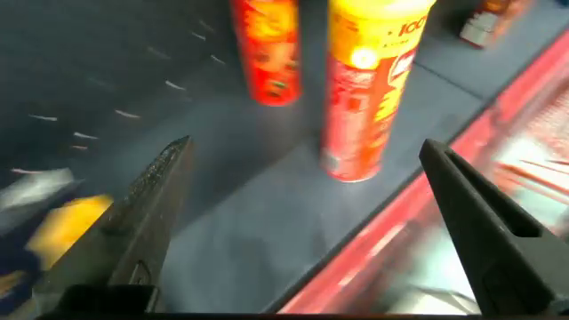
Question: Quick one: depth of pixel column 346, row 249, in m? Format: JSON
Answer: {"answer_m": 0.297}

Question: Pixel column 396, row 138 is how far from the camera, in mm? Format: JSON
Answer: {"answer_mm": 361}

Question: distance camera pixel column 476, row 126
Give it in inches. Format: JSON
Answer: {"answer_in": 14.4}

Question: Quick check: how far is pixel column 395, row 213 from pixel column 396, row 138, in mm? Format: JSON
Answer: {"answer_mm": 98}

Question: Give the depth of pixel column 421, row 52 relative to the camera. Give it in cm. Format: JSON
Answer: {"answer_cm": 43.6}

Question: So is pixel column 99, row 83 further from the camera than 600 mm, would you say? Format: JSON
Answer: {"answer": false}

